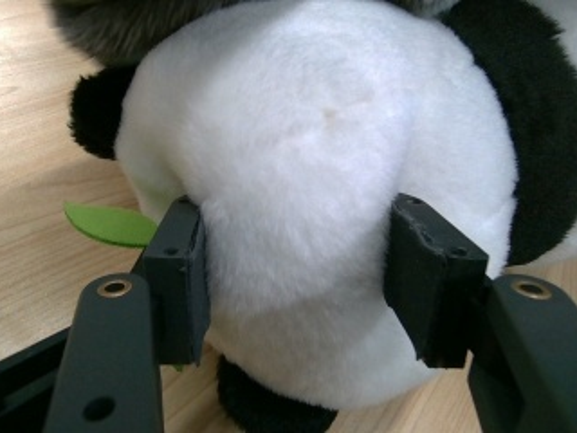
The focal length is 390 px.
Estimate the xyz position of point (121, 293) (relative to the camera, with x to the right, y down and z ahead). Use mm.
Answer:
(-28, 13, 64)

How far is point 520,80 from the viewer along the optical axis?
0.123 metres

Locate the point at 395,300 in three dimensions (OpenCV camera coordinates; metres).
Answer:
(0.022, 0.017, 0.081)

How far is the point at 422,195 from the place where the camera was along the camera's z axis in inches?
3.80

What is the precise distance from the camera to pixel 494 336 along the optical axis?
0.063m

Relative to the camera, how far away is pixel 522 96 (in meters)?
0.124

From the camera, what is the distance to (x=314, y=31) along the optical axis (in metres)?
0.083

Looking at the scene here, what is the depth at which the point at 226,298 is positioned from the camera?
0.267 ft

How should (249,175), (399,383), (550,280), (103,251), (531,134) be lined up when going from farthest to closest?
(550,280) > (103,251) > (531,134) > (399,383) > (249,175)

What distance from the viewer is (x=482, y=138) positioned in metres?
0.114

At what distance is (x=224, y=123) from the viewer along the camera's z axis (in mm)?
78

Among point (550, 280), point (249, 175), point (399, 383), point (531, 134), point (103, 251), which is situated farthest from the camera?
point (550, 280)

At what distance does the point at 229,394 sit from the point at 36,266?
0.085m

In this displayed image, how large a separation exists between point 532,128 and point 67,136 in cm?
18.6

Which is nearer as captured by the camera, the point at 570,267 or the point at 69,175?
the point at 69,175

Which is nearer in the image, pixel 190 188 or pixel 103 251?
pixel 190 188

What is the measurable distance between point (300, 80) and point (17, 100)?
0.166m

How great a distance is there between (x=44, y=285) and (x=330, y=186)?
11.8 centimetres

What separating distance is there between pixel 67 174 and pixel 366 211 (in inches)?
5.64

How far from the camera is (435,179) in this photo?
3.84 inches

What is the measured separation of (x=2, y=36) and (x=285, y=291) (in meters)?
0.222

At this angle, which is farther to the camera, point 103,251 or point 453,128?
point 103,251

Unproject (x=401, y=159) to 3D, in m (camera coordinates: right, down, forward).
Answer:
(0.024, -0.012, 0.087)
